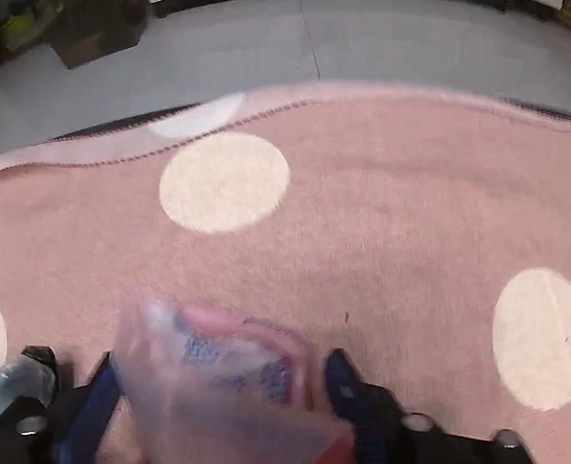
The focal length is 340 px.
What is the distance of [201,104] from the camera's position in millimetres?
217

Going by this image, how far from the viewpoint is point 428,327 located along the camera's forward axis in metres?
0.135

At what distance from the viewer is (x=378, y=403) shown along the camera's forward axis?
0.283ft

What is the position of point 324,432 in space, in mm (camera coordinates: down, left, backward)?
(50, -12, -76)

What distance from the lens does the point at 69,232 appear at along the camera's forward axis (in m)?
0.176

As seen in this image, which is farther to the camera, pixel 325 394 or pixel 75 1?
pixel 75 1

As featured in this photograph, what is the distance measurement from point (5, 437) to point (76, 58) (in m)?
1.600

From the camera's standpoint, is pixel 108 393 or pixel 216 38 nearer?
pixel 108 393

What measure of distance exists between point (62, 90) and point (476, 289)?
150.6 centimetres

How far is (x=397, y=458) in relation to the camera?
6.8 centimetres

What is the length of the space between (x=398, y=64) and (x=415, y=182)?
3.035 feet

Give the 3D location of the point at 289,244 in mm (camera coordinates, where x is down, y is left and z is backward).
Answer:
(6, -2, -160)

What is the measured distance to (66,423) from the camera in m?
0.063

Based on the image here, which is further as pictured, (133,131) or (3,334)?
(133,131)

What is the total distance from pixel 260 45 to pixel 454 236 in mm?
1071

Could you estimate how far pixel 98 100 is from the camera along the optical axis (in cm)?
100.0

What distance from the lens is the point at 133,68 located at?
106.4cm

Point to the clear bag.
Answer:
[4,390]
